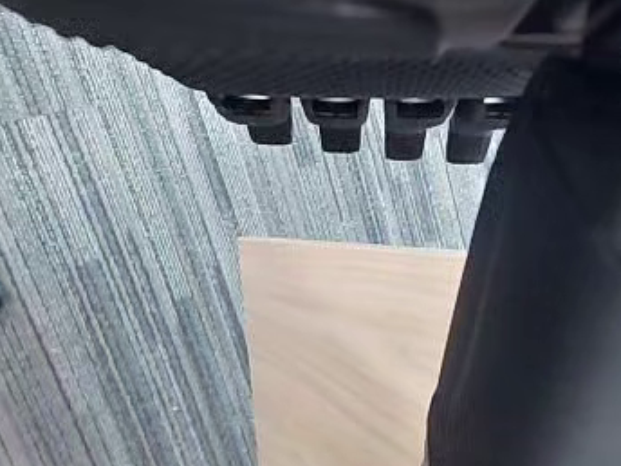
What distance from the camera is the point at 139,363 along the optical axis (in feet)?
2.081

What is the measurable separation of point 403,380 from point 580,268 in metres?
0.302

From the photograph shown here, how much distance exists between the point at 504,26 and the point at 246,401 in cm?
68.9

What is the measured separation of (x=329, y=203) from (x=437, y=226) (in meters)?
0.194

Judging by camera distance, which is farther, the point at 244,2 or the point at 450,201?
the point at 450,201

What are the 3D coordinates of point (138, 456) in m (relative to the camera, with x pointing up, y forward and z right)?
(-0.249, 0.638, -0.190)

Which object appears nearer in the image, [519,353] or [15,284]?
[519,353]

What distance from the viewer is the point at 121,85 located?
1.989ft

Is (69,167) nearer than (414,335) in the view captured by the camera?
No

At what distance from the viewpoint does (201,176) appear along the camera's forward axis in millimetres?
650

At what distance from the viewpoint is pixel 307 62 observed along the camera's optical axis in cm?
6.2

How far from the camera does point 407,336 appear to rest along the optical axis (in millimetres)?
321

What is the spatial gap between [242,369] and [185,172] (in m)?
0.251

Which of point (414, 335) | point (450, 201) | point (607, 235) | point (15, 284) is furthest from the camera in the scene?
point (450, 201)

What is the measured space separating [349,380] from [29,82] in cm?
43.6

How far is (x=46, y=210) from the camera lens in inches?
23.05

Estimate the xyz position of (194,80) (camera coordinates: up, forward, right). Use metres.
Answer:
(0.021, 0.075, -0.016)

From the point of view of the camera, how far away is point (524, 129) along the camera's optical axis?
5.2cm

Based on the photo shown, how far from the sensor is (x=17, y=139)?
0.570m

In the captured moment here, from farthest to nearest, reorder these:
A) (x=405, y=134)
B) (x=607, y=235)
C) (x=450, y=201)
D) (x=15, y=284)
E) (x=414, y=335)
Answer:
(x=450, y=201) > (x=15, y=284) > (x=414, y=335) > (x=405, y=134) > (x=607, y=235)

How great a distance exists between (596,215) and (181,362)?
2.141ft

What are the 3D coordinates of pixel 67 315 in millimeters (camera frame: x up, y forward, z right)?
(-85, 601, -251)

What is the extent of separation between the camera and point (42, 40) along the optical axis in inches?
22.46
